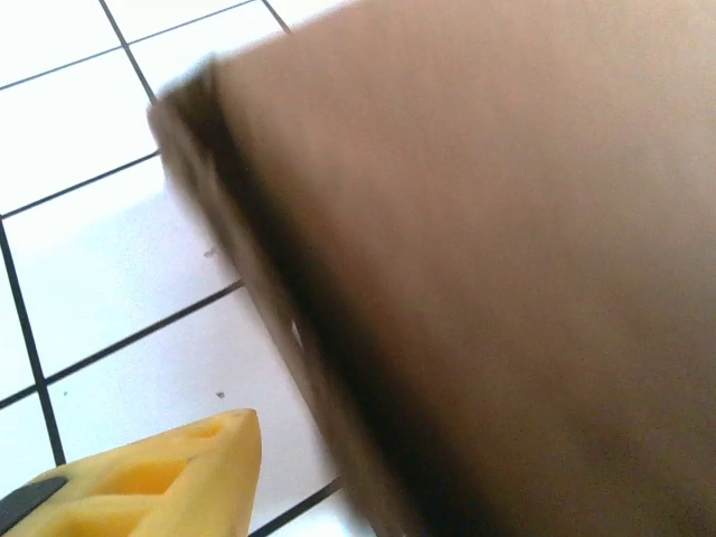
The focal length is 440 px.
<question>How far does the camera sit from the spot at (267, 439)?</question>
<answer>By my estimate, the spot at (267, 439) is 18cm from the camera.</answer>
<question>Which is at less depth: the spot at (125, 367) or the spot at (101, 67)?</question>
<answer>Looking at the spot at (125, 367) and the spot at (101, 67), what sits nearer the lens is the spot at (125, 367).</answer>
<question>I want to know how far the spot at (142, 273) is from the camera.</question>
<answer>The spot at (142, 273) has a depth from the camera of 22cm.</answer>
